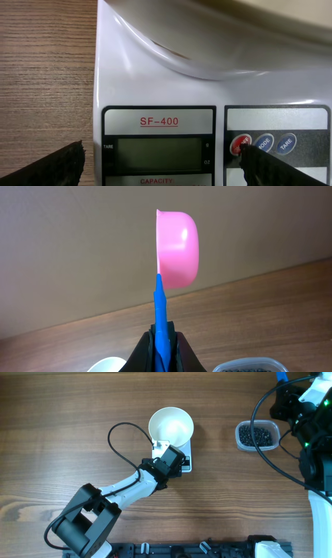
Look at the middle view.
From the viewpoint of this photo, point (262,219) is 0.456 meters away.
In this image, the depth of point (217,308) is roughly 0.565 meters.
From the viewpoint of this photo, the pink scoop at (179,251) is 0.132 meters away.
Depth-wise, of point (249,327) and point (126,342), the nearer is point (249,327).
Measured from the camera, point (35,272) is 0.558 meters away.
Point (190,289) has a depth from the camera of 0.643 meters.
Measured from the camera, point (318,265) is 0.549 meters away.
